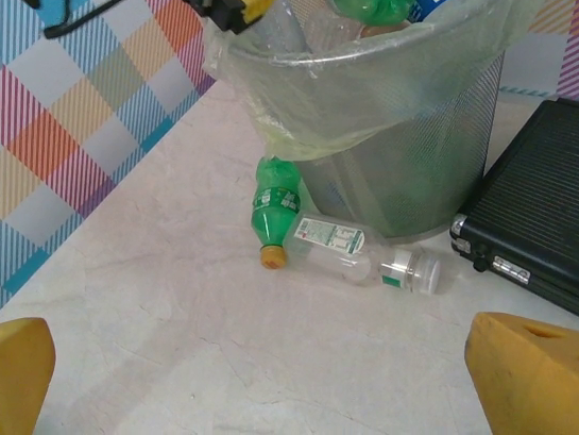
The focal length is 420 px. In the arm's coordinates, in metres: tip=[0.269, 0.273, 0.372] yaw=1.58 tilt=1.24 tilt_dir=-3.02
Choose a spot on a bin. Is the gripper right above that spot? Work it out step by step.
Bin: pixel (416, 137)
Where the gripper would land: below the picture
Gap right in the picture ≈ 0.083 m
Gap up in the picture ≈ 0.227 m
Picture right, in the arm's axes = (cos(yaw), sin(yaw)) = (cos(1.58), sin(1.58)) = (-0.009, 1.000)
Picture up, in the arm's axes = (-sin(yaw), cos(yaw)) = (-1.000, -0.009)
Move = gap right × picture right + gap up × picture up = 0.083 × (-0.009, 1.000) + 0.227 × (-1.000, -0.009) = (-0.228, 0.081) m
Goal = tip + move = (0.269, 0.273) + (-0.228, 0.081) = (0.041, 0.354) m
Distance to move = √((-0.228)² + 0.081²) = 0.242 m
Lined up (within 0.02 m)? 0.242 ≥ 0.02, so no
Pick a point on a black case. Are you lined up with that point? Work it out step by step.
Black case: pixel (544, 201)
Where the gripper would land: below the picture
Gap right in the picture ≈ 0.190 m
Gap up in the picture ≈ 0.216 m
Picture right, in the arm's axes = (cos(yaw), sin(yaw)) = (cos(1.58), sin(1.58)) = (-0.009, 1.000)
Picture up, in the arm's axes = (-sin(yaw), cos(yaw)) = (-1.000, -0.009)
Move = gap right × picture right + gap up × picture up = 0.190 × (-0.009, 1.000) + 0.216 × (-1.000, -0.009) = (-0.218, 0.188) m
Goal = tip + move = (0.269, 0.273) + (-0.218, 0.188) = (0.051, 0.461) m
Distance to move = √((-0.218)² + 0.188²) = 0.288 m
Lined up (within 0.02 m)? 0.288 ≥ 0.02, so no
